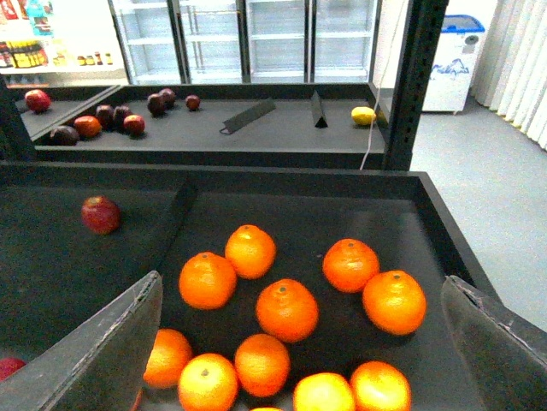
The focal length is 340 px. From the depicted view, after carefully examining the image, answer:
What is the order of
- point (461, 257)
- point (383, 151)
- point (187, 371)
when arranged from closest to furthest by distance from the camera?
point (187, 371)
point (461, 257)
point (383, 151)

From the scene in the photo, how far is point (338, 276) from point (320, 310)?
6.7cm

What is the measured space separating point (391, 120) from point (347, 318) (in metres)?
0.50

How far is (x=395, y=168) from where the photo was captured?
88.7 cm

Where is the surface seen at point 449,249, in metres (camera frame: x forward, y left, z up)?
(0.657, -0.342, -0.077)

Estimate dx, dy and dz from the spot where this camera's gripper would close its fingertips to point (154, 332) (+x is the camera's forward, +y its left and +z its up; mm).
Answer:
(-8, 41, -11)

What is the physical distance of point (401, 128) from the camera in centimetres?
82.2

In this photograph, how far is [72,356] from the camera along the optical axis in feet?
0.22

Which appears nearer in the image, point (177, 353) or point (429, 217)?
point (177, 353)

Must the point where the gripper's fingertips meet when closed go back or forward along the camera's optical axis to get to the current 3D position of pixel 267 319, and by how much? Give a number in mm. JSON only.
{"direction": "forward", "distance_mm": 405}

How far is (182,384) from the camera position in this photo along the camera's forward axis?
426 mm

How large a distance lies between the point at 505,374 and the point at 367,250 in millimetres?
532

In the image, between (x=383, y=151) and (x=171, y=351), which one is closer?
(x=171, y=351)

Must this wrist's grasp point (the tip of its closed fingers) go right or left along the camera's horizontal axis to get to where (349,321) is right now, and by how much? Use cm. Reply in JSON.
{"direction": "right", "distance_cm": 11.9}

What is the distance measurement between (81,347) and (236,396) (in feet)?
1.43

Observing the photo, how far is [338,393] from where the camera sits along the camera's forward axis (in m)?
0.40

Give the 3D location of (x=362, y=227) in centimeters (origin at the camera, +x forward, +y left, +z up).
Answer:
(78.1, -20.4, -4.0)

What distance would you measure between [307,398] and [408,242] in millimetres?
443

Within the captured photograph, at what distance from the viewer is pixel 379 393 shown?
1.331 feet

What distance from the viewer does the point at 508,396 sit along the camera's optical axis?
75 millimetres

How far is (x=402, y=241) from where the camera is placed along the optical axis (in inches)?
29.09

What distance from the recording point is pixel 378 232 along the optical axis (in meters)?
0.76

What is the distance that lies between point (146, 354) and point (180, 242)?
69.3cm

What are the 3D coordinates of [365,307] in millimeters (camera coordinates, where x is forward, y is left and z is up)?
(546, -147, -158)

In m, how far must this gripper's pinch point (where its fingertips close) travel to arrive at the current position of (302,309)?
0.42

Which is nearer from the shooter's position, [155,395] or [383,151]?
[155,395]

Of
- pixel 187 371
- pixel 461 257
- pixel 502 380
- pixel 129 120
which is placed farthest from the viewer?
pixel 129 120
